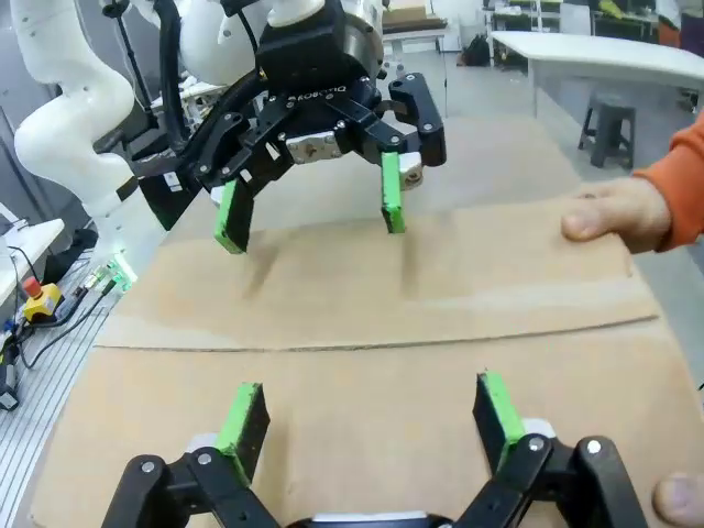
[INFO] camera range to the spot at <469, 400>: 16 centimeters
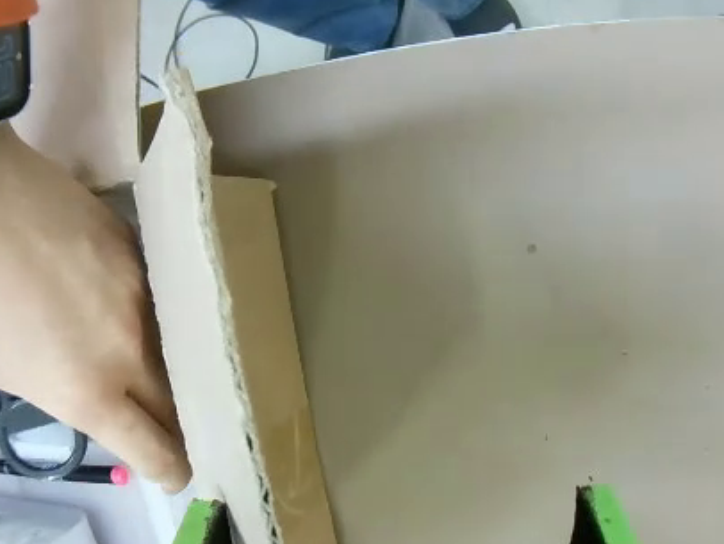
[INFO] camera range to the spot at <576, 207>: 27 centimeters
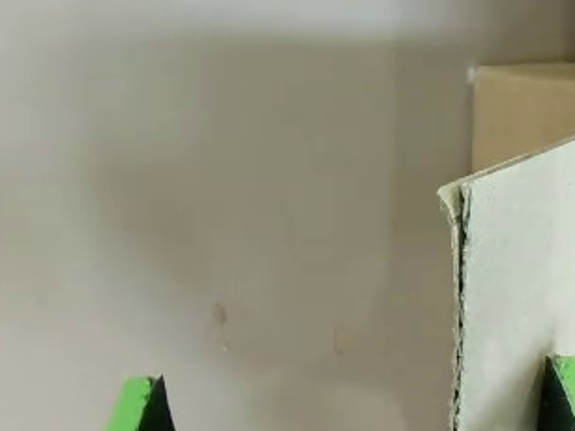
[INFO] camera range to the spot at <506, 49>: 28 centimeters
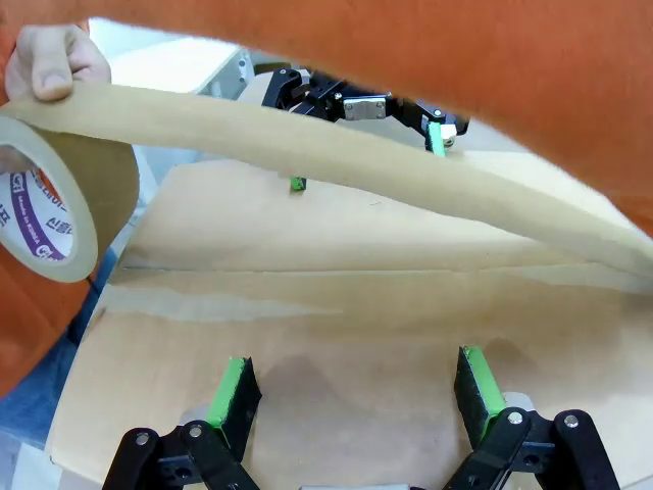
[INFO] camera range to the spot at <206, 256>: 21 centimeters
